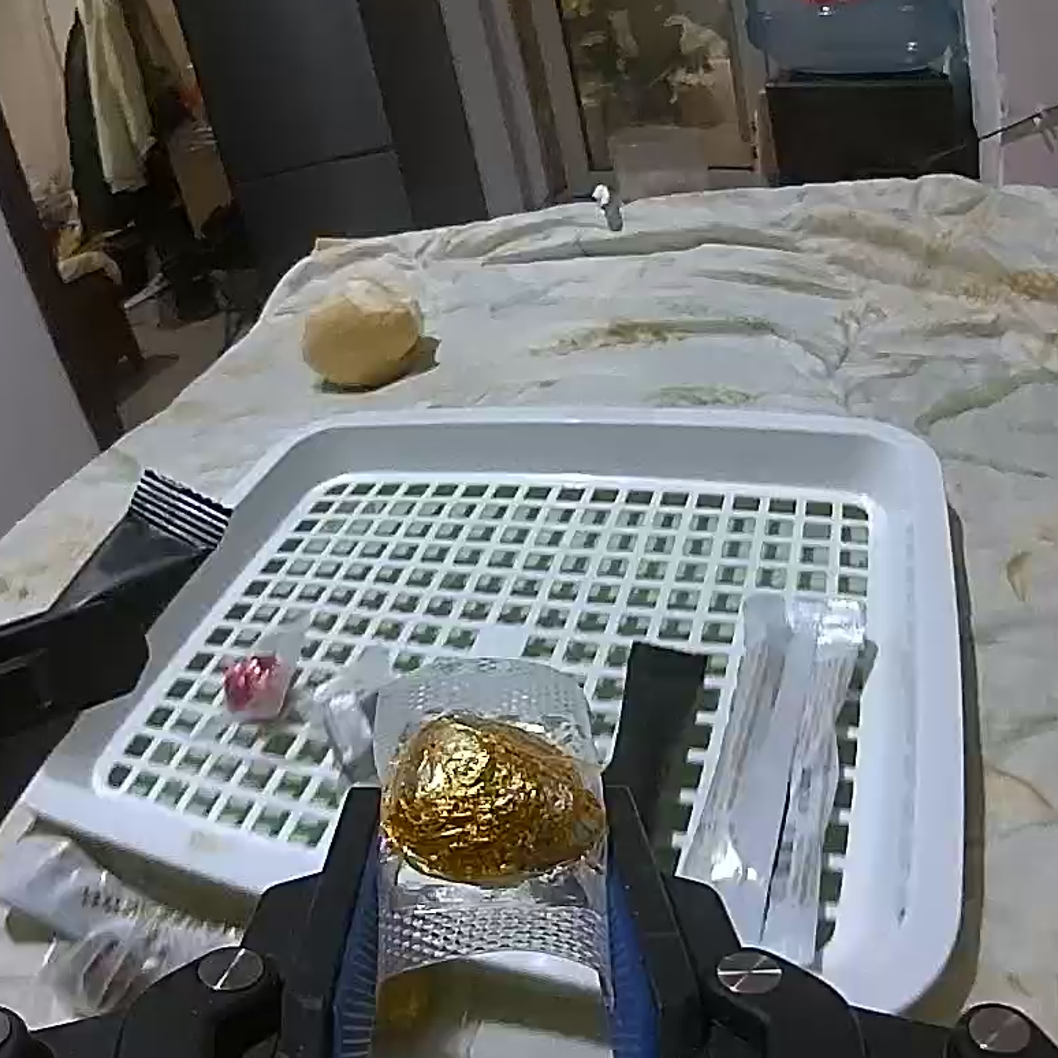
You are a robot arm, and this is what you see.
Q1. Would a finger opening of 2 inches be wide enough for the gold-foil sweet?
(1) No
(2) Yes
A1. 2

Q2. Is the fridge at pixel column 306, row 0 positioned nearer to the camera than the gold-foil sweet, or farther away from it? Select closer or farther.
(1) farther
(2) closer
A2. 1

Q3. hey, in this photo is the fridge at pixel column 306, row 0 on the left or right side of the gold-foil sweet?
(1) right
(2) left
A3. 2

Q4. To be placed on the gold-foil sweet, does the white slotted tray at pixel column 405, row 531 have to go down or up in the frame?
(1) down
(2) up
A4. 1

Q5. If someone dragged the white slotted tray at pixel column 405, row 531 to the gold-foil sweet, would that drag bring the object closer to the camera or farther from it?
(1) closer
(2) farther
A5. 1

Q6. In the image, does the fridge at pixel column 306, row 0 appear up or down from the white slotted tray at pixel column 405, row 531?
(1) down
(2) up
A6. 2

